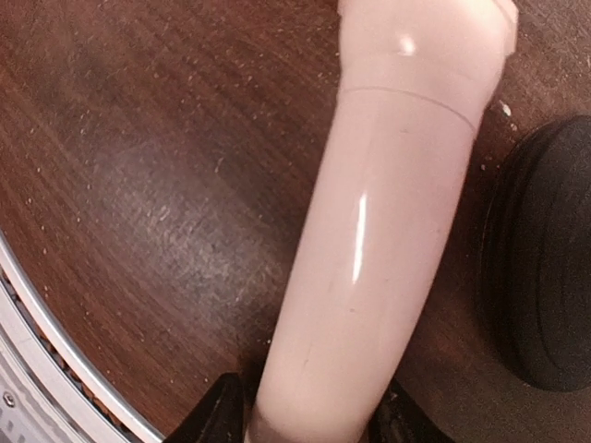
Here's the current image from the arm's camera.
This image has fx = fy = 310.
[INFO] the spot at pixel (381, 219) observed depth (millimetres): 62
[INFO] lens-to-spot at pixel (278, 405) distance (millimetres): 71
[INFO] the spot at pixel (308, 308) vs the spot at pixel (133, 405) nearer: spot at pixel (308, 308)
